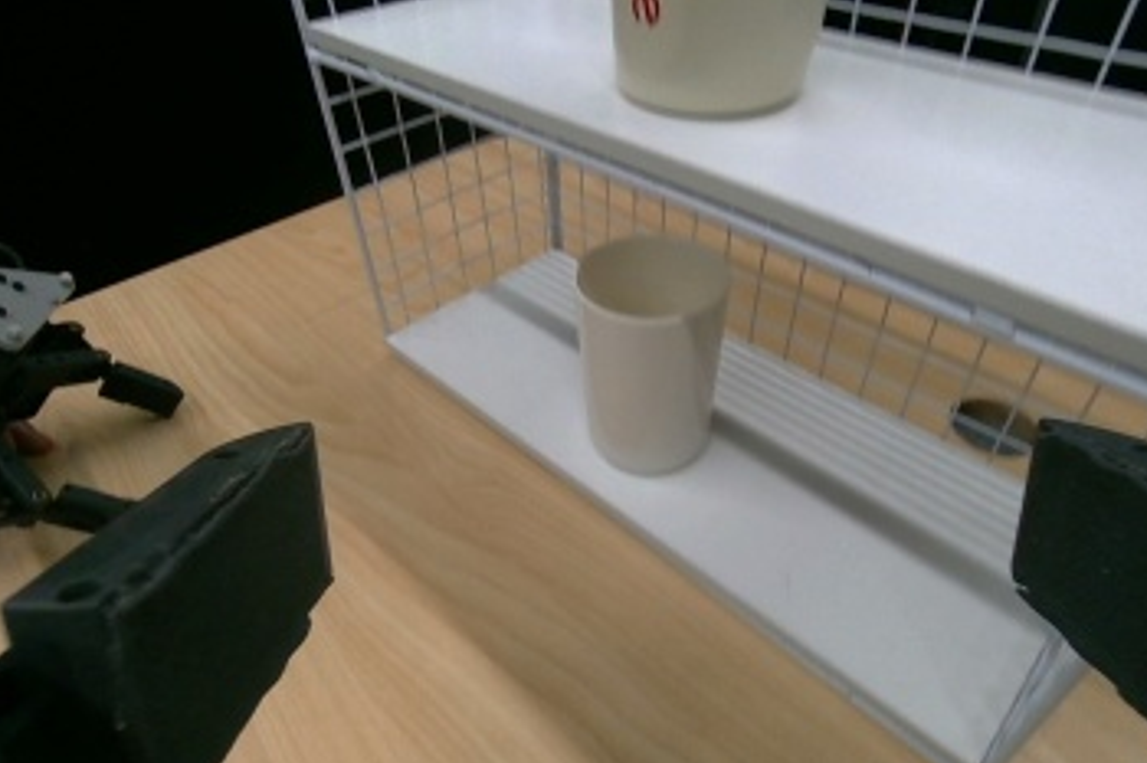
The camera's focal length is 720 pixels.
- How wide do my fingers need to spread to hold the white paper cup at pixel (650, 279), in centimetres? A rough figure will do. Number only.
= 6
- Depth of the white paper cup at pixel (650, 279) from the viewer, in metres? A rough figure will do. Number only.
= 0.36
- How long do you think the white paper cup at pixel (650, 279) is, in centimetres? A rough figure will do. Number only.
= 12
